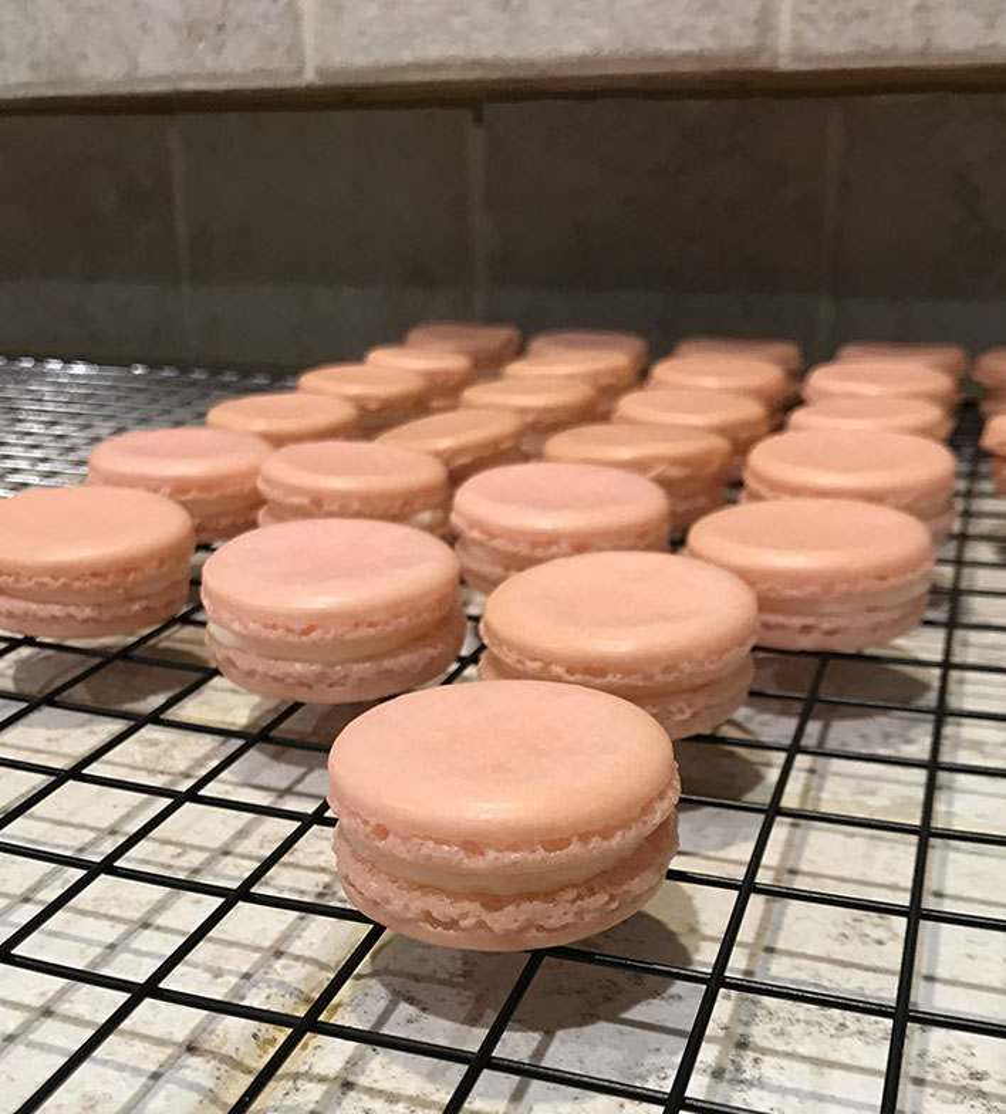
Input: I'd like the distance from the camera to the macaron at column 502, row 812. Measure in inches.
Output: 9.6 inches
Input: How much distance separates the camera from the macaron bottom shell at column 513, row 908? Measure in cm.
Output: 24.9 centimeters
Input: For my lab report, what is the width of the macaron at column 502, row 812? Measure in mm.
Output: 44 millimeters
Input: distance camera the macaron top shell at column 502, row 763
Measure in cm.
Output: 25.6 centimeters
